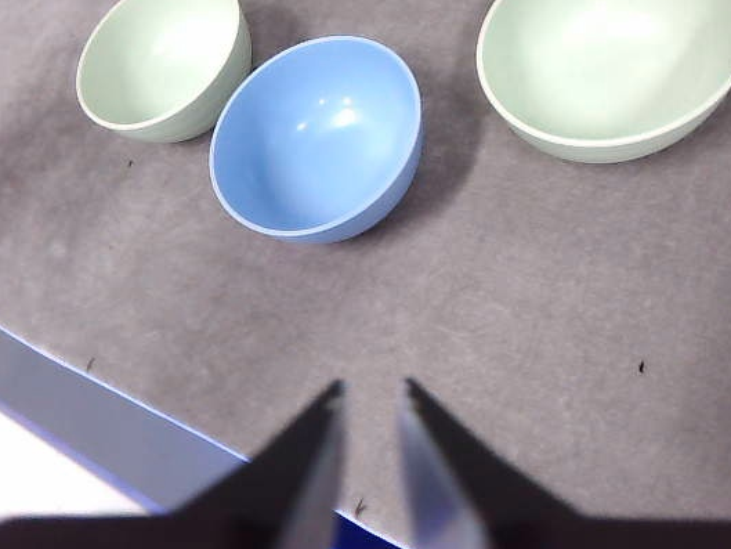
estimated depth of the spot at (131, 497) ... 39.7 cm
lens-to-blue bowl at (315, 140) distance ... 42.9 cm
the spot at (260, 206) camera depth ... 39.5 cm
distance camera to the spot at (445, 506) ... 8.9 cm
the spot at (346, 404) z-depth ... 36.1 cm
